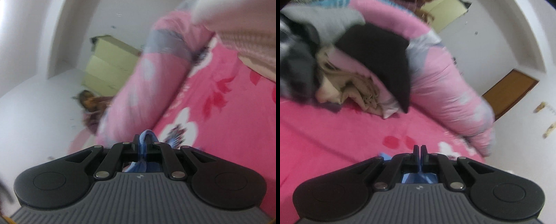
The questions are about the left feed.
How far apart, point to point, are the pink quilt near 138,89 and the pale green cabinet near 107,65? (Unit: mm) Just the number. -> 2084
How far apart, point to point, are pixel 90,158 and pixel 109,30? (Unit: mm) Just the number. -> 2776
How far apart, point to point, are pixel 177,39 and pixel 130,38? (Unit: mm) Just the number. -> 2105
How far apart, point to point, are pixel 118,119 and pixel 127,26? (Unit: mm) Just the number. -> 2211
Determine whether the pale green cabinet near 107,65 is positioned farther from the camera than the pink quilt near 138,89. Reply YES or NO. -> YES
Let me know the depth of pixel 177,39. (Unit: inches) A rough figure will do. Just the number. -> 19
